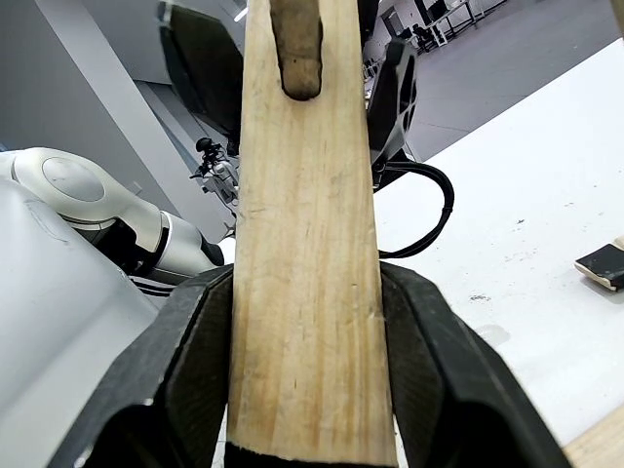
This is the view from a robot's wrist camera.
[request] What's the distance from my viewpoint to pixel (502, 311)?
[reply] 25.6 cm
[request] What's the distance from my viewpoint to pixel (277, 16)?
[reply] 8.4 cm
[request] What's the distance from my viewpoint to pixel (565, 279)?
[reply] 24.1 cm
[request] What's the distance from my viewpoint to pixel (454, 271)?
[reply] 32.7 cm
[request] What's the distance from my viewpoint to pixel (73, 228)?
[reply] 24.6 cm
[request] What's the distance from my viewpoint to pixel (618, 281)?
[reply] 20.3 cm
